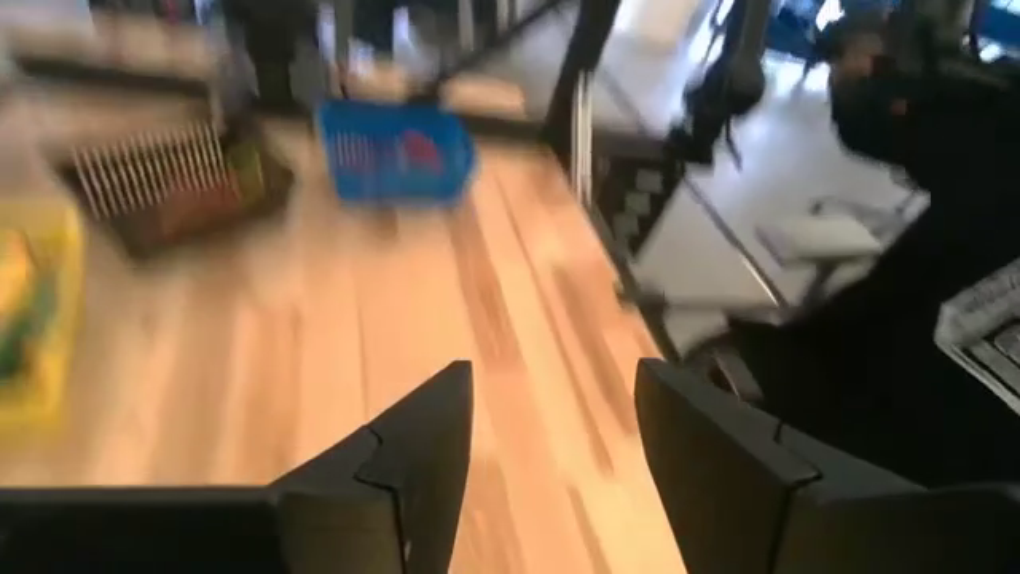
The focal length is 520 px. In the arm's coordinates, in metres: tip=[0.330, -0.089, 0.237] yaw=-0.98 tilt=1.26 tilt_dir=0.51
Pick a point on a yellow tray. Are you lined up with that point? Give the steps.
Yellow tray: at (34, 397)
Spot straight below the gripper: below the picture
Gap right in the picture ≈ -0.232 m
Gap up in the picture ≈ 0.106 m
Picture right, in the arm's axes = (cos(yaw), sin(yaw)) = (cos(-0.98), sin(-0.98)) = (0.557, -0.830)
Picture up, in the arm's axes = (-sin(yaw), cos(yaw)) = (0.830, 0.557)
Move = gap right · picture right + gap up · picture up = -0.232 · (0.557, -0.830) + 0.106 · (0.830, 0.557) = (-0.041, 0.252) m
Goal = tip + move = (0.330, -0.089) + (-0.041, 0.252) = (0.289, 0.163) m
Length of the move = √((-0.041)² + 0.252²) = 0.255 m
Lined up (within 0.02 m)? 0.255 ≥ 0.02, so no
